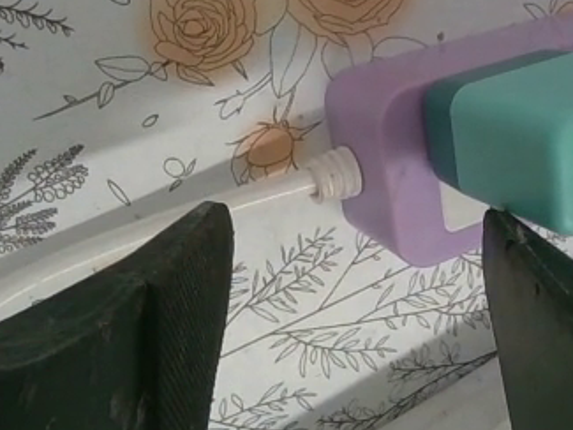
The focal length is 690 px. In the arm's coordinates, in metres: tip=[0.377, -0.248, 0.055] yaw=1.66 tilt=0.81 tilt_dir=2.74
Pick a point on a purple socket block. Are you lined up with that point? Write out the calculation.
Purple socket block: at (374, 104)
Spot straight below the gripper: (290, 180)
Offset right in the picture ≈ 0.012 m
Offset up in the picture ≈ 0.023 m
Picture right, in the arm's axes = (cos(yaw), sin(yaw)) = (cos(1.66), sin(1.66)) = (-0.089, 0.996)
Picture up, in the arm's axes = (-sin(yaw), cos(yaw)) = (-0.996, -0.089)
Move = offset right × picture right + offset up × picture up = 0.012 × (-0.089, 0.996) + 0.023 × (-0.996, -0.089) = (-0.024, 0.010) m
New position = tip + move = (0.377, -0.248) + (-0.024, 0.010) = (0.353, -0.238) m
Length of the move = √((-0.024)² + 0.010²) = 0.026 m
Lined up (within 0.02 m)? 0.026 ≥ 0.02, so no
